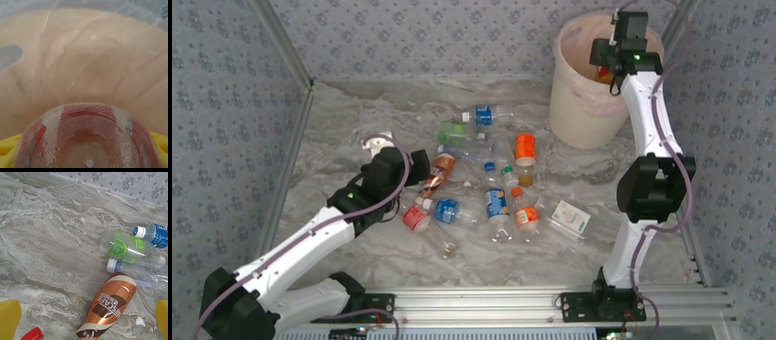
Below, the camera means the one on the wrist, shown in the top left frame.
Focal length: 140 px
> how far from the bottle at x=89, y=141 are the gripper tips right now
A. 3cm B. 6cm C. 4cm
A
